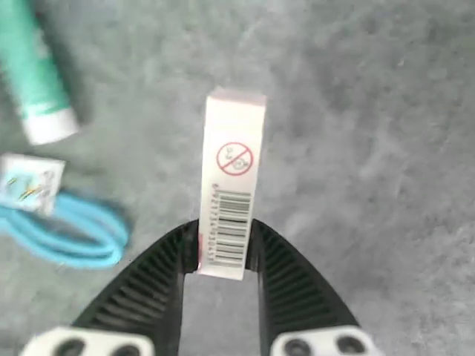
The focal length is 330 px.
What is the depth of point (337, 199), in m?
0.183
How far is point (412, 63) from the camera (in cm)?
15.3
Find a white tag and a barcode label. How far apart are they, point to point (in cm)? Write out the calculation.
White tag: at (234, 113), depth ≈ 9.3 cm
Barcode label: at (230, 219), depth ≈ 11.2 cm
Difference across the image ≈ 3.2 cm
Depth difference = 11.2 - 9.3 = 1.9 cm
Straight-line distance = sqrt(difference across the image^2 + depth difference^2) = sqrt(3.2^2 + 1.9^2) = 3.7 cm
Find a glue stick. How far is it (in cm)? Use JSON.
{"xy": [28, 68], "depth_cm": 14.2}
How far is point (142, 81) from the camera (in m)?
0.159
